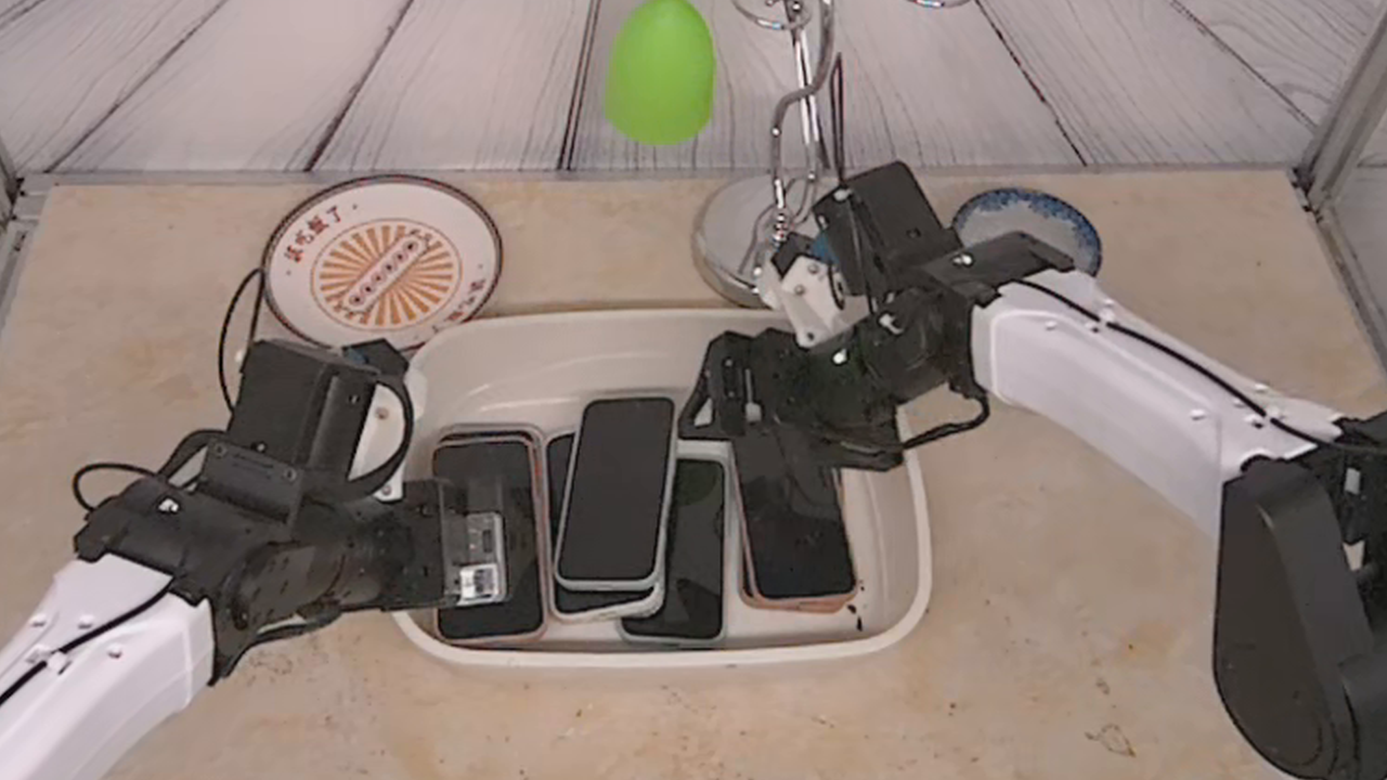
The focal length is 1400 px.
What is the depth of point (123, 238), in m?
1.218
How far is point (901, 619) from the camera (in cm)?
88.2
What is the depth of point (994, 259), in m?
0.735
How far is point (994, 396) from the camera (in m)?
0.698
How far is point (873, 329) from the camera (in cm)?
81.1
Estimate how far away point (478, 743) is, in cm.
90.8
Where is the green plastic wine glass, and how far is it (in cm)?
(660, 88), 99.7 cm
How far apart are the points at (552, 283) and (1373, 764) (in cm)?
74.0
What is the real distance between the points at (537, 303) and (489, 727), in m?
0.355
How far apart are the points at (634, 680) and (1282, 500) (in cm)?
49.9
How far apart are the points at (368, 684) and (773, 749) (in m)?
0.271
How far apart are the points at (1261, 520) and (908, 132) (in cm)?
75.5
